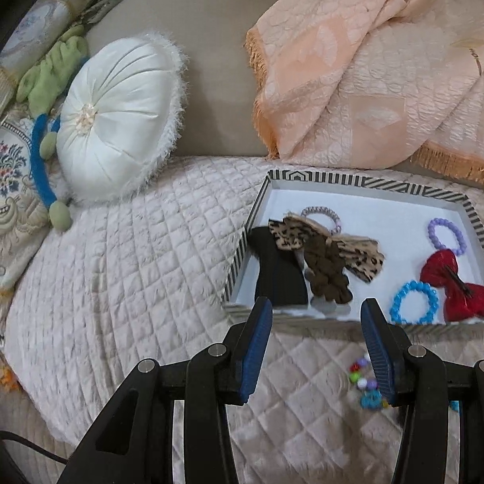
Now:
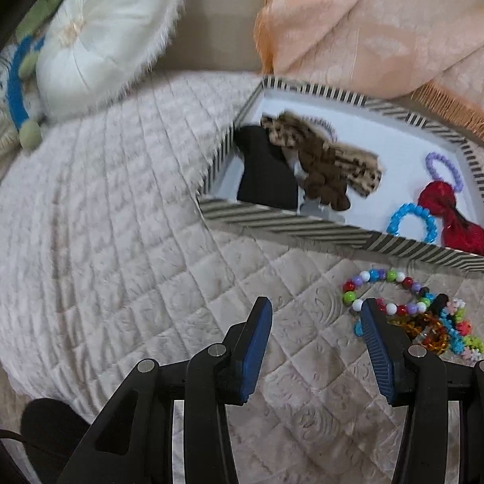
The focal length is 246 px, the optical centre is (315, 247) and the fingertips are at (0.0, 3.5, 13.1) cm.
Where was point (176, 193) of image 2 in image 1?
[204, 292]
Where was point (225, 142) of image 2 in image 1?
[241, 244]
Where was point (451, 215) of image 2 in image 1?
[452, 284]
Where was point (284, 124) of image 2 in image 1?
[289, 225]
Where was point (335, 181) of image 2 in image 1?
[337, 278]
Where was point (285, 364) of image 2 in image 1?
[302, 432]
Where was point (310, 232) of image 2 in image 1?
[320, 325]
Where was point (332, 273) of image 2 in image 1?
[340, 356]
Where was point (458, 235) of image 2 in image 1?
[459, 304]
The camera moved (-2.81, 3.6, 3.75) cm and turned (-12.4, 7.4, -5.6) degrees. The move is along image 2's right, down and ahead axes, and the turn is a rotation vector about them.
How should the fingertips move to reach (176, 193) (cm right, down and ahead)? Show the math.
Match in image 1: (204, 292)
Lens distortion: too large to triangulate
Depth ~ 21.3 cm
Right of the camera ~ -13.8 cm
Down from the camera ~ -5.4 cm
Offset = (right, down, depth) - fingertips = (-13.8, -5.4, 21.3) - (0.0, 3.5, 13.1) = (-13.8, -8.9, 8.2) cm
Between the fingers? no
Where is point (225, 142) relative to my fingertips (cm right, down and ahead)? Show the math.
Match in image 1: (241, 244)
Lens distortion: too large to triangulate
Depth ~ 21.0 cm
Right of the camera ~ -8.6 cm
Down from the camera ~ -10.1 cm
Offset = (right, down, depth) - fingertips = (-8.6, -10.1, 21.0) - (0.0, 3.5, 13.1) = (-8.6, -13.6, 7.9) cm
Between the fingers? no
